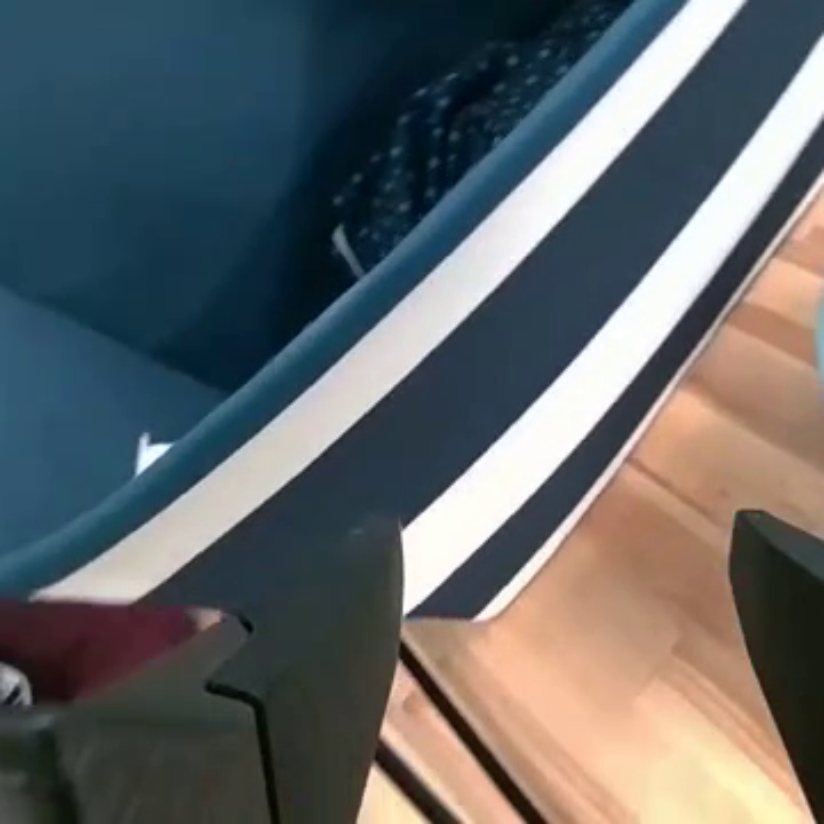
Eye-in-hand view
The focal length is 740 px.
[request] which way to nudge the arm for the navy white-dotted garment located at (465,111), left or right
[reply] left
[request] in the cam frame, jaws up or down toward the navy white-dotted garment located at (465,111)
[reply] up
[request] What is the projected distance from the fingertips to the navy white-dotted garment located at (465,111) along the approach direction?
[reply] 328 millimetres
